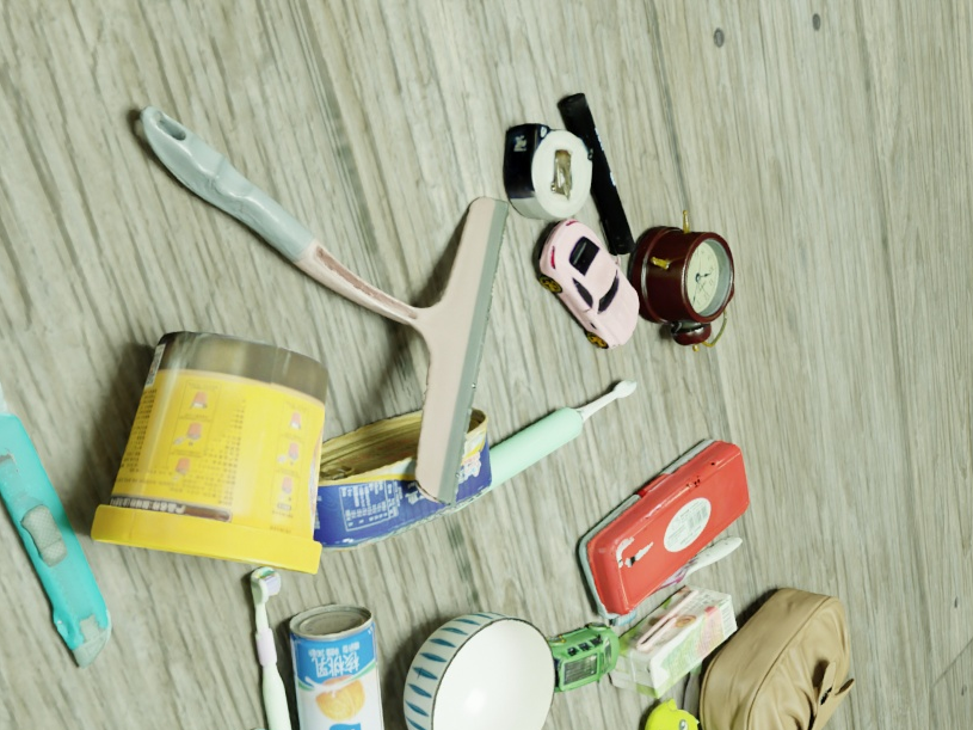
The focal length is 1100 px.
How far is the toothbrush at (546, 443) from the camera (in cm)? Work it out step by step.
Opposite edges: (490, 471), (634, 381)
Physical size parallel to the image plane ≈ 13.0 cm
Size in the image = √((634 - 490)² + (471 - 381)²) = 170 px
Distance from the camera = focal length × physical size / size in the image = 1100 × 13.0 / 170 = 84.1 cm
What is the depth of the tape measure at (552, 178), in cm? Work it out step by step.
Opposite edges: (546, 125), (546, 220)
Physical size parallel to the image plane ≈ 7.0 cm
Size in the image = 220 - 125 = 95 px
Distance from the camera = focal length × physical size / size in the image = 1100 × 7.0 / 95 = 81.1 cm
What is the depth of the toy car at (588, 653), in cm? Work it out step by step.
Opposite edges: (554, 666), (619, 642)
Physical size parallel to the image plane ≈ 5.7 cm
Size in the image = √((619 - 554)² + (666 - 642)²) = 69 px
Distance from the camera = focal length × physical size / size in the image = 1100 × 5.7 / 69 = 90.9 cm
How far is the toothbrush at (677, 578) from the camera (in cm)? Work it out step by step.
Opposite edges: (611, 626), (737, 537)
Physical size parallel to the image plane ≈ 14.0 cm
Size in the image = √((737 - 611)² + (626 - 537)²) = 154 px
Distance from the camera = focal length × physical size / size in the image = 1100 × 14.0 / 154 = 100.0 cm
